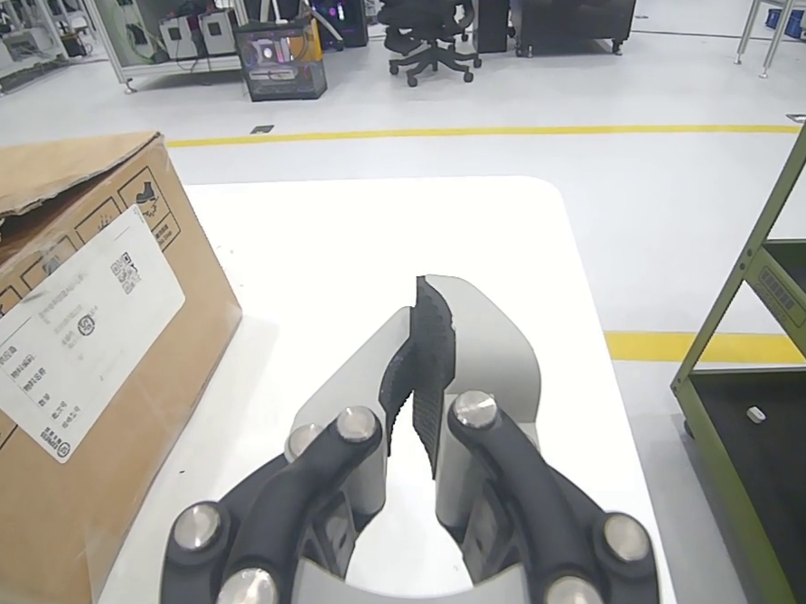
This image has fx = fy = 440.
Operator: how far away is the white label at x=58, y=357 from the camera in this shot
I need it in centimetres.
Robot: 20.6 cm.
